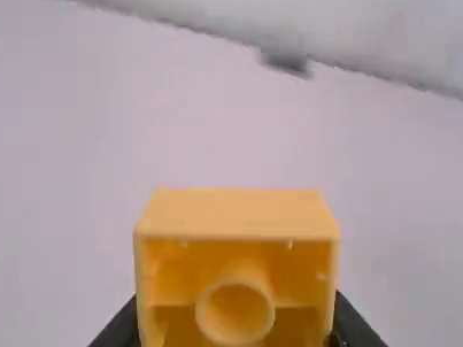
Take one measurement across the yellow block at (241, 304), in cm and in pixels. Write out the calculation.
Actual span ~ 3.3 cm
Edge pixels: (136, 304), (333, 304)
Span in the image = 333 - 136 = 197 px
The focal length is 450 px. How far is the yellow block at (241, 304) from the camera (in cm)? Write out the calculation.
Depth = focal length * actual span / span in the image = 450 * 3.3 / 197 = 7.5 cm
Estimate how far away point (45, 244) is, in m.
0.313
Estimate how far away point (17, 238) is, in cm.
30.7
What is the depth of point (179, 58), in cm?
46.6
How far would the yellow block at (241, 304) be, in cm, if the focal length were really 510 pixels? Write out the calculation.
Depth = focal length * actual span / span in the image = 510 * 3.3 / 197 = 8.5 cm
